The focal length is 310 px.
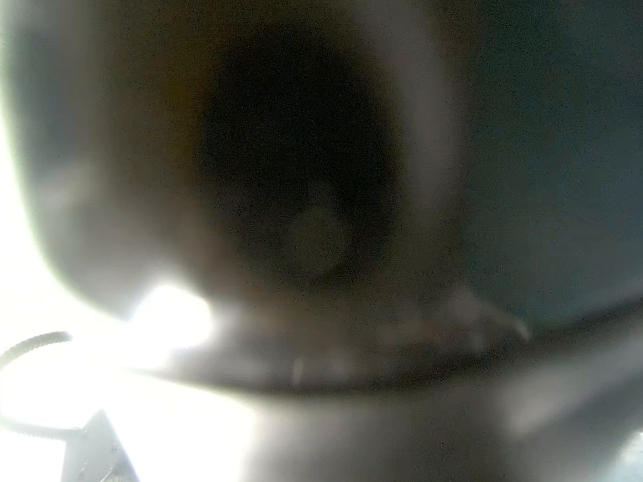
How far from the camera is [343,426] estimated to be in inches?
3.11

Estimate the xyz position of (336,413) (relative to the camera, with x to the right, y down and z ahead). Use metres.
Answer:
(0.004, 0.040, 0.075)

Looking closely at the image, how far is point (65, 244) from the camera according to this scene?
0.07 meters

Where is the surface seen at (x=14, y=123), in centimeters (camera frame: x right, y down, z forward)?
(-5.9, -2.1, 6.7)

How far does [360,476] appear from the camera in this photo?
6.9 centimetres

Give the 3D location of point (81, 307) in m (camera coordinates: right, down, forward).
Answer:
(-0.046, 0.012, 0.064)

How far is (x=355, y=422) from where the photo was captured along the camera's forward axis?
0.239ft

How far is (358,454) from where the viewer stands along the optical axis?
0.07m

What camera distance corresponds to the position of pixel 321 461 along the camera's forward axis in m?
0.07

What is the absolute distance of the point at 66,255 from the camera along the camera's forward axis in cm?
6.6

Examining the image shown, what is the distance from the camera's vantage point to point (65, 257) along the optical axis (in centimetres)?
6.6

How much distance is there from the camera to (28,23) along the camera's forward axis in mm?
66
